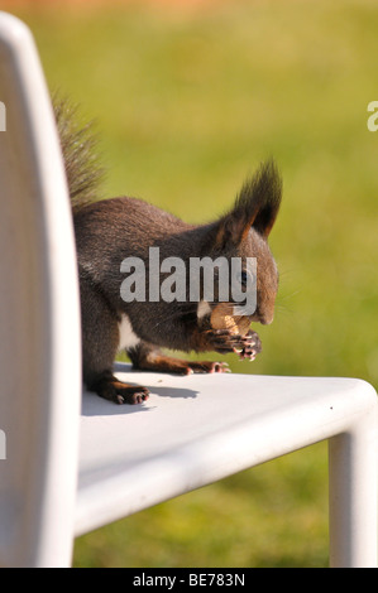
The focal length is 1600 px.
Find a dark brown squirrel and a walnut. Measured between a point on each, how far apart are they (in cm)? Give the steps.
Dark brown squirrel: at (173, 240), depth ≈ 124.8 cm
Walnut: at (229, 319), depth ≈ 120.8 cm
Difference across the image ≈ 7.5 cm
Depth difference = 124.8 − 120.8 = 4.0 cm
Total distance = √(difference across the image² + depth difference²) = √(7.5² + 4.0²) = 8.5 cm
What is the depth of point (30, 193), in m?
0.830
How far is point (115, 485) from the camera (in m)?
0.908
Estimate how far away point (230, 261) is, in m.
1.207
